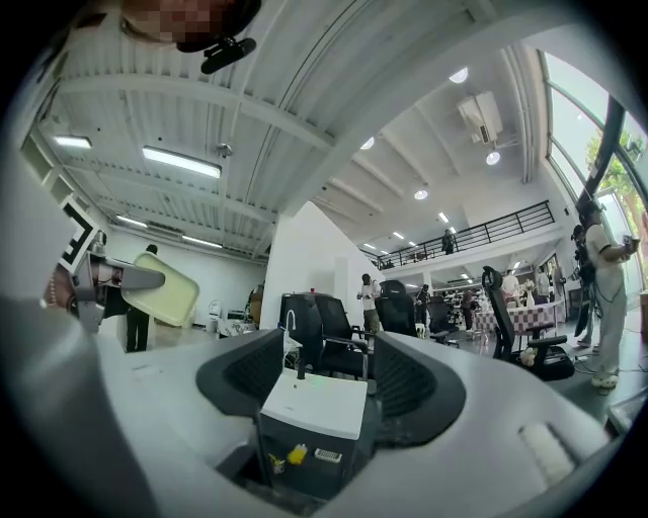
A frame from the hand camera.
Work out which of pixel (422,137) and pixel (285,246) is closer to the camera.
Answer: Pixel (285,246)
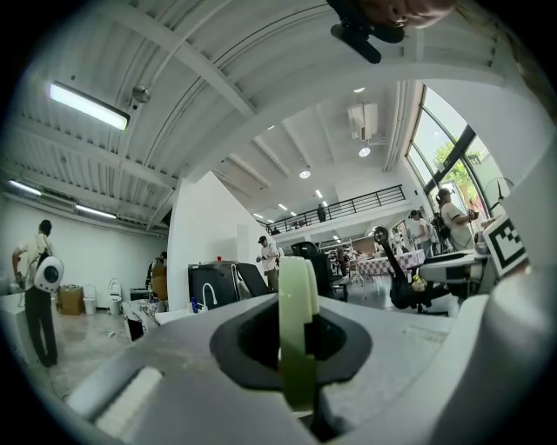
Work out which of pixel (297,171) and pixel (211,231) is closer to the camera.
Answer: Pixel (211,231)
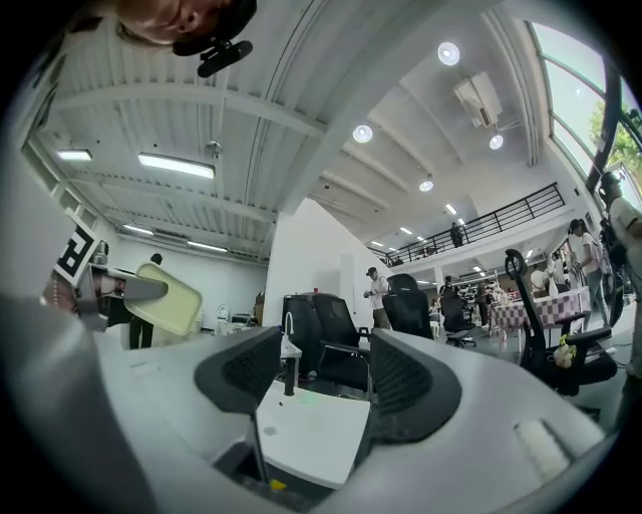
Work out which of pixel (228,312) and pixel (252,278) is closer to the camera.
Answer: Pixel (228,312)
